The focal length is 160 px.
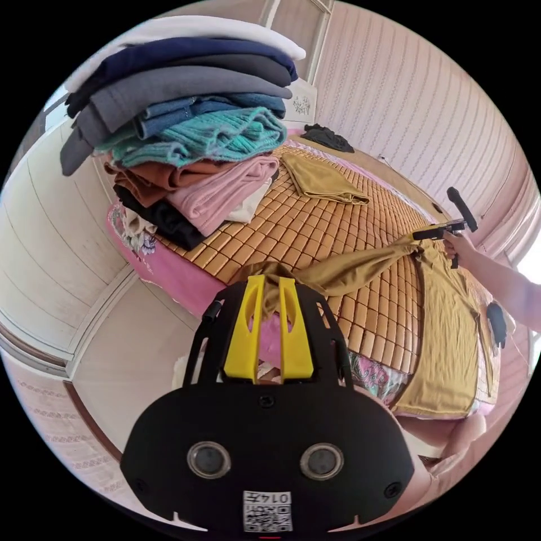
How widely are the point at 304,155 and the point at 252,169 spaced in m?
0.583

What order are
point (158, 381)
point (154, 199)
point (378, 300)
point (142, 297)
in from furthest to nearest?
point (142, 297)
point (158, 381)
point (378, 300)
point (154, 199)

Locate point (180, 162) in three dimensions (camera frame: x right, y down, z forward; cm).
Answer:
(-9.1, -11.0, 11.5)

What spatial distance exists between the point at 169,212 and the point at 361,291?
343mm

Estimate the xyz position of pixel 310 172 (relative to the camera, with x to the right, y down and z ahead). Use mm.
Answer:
(130, -355, 475)

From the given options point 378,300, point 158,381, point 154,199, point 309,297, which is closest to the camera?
point 309,297

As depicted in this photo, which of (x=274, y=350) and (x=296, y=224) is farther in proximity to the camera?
(x=296, y=224)

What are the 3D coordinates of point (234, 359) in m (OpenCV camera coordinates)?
(-0.017, 0.038, 0.064)

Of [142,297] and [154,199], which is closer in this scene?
[154,199]

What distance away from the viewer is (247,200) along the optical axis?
0.304 m

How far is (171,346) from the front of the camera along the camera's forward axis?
0.622 meters

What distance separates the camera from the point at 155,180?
0.133m

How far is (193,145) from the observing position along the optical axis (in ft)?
0.364

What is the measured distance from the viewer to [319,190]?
40.2 cm

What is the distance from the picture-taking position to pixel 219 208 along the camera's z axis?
23.5 centimetres

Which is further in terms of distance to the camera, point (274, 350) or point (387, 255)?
point (387, 255)

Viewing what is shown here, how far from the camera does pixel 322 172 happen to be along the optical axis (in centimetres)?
49.4

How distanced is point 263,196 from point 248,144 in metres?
0.180

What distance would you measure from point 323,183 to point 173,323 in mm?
874

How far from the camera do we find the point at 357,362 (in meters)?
0.200

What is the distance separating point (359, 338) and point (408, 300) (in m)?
0.179

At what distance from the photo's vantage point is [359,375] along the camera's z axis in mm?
196

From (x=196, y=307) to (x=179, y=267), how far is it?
0.262 feet
